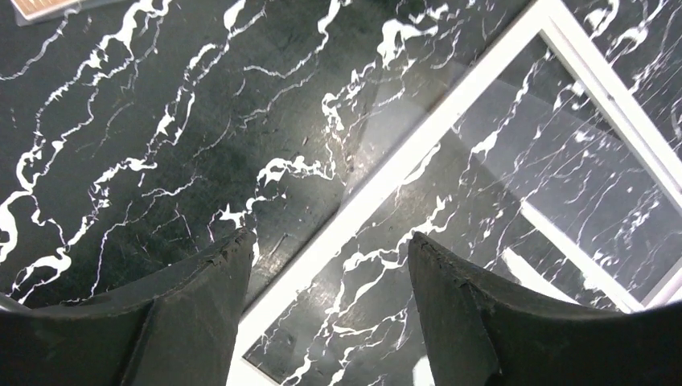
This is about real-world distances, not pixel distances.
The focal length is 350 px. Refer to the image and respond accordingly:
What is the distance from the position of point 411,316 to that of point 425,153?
15.2cm

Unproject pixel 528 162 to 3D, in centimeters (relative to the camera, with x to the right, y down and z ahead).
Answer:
(18.3, -3.2, 32.7)

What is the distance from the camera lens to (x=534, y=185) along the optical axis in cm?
33.1

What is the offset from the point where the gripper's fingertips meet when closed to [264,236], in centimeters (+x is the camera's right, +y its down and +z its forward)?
(-5.7, 1.7, 14.6)

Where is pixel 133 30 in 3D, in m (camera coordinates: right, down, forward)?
(-0.151, -0.125, 0.259)

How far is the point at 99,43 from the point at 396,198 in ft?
0.86

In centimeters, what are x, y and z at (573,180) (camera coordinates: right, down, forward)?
(23.3, -1.6, 33.7)

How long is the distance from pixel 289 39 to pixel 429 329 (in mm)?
244

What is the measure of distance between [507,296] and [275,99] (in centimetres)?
24.3

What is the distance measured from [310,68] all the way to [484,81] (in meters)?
0.15

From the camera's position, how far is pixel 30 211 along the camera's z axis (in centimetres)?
26.3

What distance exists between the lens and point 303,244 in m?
0.30

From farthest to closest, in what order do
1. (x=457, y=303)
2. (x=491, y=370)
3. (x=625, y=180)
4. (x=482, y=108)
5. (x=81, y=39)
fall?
(x=625, y=180) → (x=482, y=108) → (x=81, y=39) → (x=457, y=303) → (x=491, y=370)

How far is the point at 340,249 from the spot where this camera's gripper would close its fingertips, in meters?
0.16

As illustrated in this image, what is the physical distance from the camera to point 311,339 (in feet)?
1.03

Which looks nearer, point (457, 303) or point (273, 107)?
point (457, 303)

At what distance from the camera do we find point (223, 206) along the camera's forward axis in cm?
28.6

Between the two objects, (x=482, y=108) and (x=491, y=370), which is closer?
(x=491, y=370)

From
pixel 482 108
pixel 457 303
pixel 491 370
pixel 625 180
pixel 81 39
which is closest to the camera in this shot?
pixel 491 370

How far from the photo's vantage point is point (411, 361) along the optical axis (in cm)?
33.4

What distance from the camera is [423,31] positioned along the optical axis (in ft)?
0.97

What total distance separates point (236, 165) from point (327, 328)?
0.17 metres

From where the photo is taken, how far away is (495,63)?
0.31 m

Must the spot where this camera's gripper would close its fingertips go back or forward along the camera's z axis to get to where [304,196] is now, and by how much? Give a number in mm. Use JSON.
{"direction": "forward", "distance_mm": 147}

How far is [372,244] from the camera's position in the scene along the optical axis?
31.2 cm

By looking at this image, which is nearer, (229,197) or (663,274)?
(229,197)

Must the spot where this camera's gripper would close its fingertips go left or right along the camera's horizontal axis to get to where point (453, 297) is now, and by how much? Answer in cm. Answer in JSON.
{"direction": "right", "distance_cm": 3.5}
